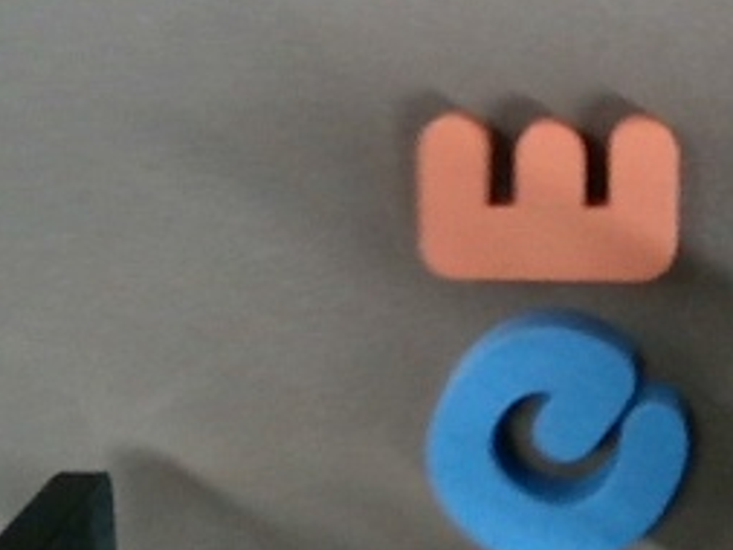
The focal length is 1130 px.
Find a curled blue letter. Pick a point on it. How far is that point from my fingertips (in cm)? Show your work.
Where the fingertips would meet: at (445, 534), depth ≈ 16.4 cm
Curled blue letter: at (560, 360), depth ≈ 14.4 cm
Ahead = object depth - fingertip depth = 14.4 - 16.4 = -2.0 cm
Right of the fingertips ≈ 1.6 cm
Down from the fingertips ≈ -3.0 cm
Distance = √(ahead² + right² + down²) = √((-2.0)² + 1.6² + (-3.0)²) = 3.9 cm
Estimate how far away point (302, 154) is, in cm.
14.8
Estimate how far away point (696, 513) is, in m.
0.151
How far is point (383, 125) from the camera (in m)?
0.146
